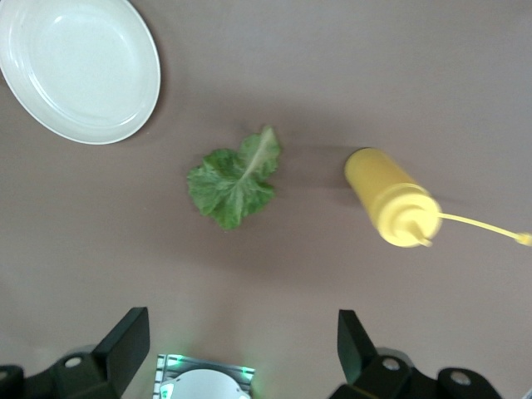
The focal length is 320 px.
Prompt: In image terms, which way, right or left, should the gripper shift to go from the green lettuce leaf over to the yellow squeeze bottle at (407,216)?
Response: right

Prompt: If pixel size alone were used to judge real size, would that method underestimate or overestimate the green lettuce leaf relative to the yellow squeeze bottle at (407,216)?
Response: underestimate

Prompt: If the camera turned away from the cream-white plate at (80,66) by mistake, from which edge of the view would the cream-white plate at (80,66) leave, right or left?
Response: left

Prompt: If a fog effect that thickens with distance were added to this image, which of the green lettuce leaf or the yellow squeeze bottle at (407,216) would stay more clearly visible?
Response: the yellow squeeze bottle

Prompt: If the camera turned away from the yellow squeeze bottle at (407,216) by mistake, from which edge of the view would the yellow squeeze bottle at (407,216) leave, right or left?
Response: right

Prompt: If the gripper moved sideways into the green lettuce leaf, which side of the gripper, left or right, would trail behind the contact, as the camera sees it?
Response: right

